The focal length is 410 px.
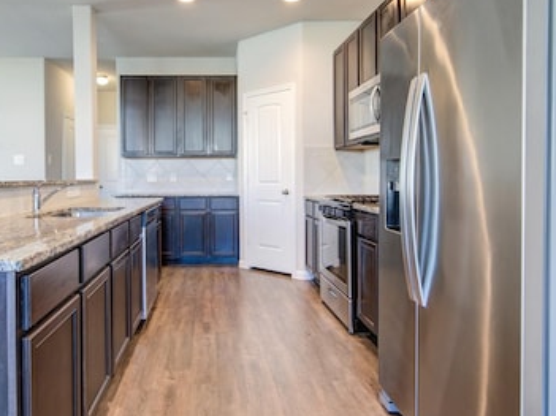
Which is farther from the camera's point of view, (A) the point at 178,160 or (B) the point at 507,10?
(A) the point at 178,160

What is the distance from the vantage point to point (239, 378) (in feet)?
7.76

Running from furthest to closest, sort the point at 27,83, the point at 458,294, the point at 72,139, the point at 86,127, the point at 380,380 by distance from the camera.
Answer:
1. the point at 72,139
2. the point at 27,83
3. the point at 86,127
4. the point at 380,380
5. the point at 458,294

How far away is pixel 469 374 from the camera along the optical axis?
1463 millimetres

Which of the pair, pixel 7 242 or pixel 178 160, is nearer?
pixel 7 242

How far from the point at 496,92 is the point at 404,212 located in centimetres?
56

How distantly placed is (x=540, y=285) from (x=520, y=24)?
693mm

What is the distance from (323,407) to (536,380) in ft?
3.69

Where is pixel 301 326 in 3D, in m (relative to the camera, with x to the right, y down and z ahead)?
(0.13, 0.85, 3.18)

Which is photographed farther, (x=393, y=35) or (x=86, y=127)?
(x=86, y=127)

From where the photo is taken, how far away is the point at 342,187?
4.50m

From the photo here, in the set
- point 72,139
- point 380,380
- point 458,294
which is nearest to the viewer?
point 458,294

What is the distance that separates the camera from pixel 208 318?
10.6 ft

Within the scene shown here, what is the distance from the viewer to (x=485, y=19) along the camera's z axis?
1284mm

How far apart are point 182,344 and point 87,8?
311 cm

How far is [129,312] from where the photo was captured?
2448mm

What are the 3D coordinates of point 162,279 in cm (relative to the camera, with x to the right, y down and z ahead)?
(-127, 75, 436)

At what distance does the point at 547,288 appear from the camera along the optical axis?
1248 millimetres

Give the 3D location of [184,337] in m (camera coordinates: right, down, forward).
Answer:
(-0.66, 0.87, 2.84)

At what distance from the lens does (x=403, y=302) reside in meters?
1.88

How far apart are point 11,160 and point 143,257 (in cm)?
383

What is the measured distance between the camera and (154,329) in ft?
9.65

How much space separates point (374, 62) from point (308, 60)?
1.39m
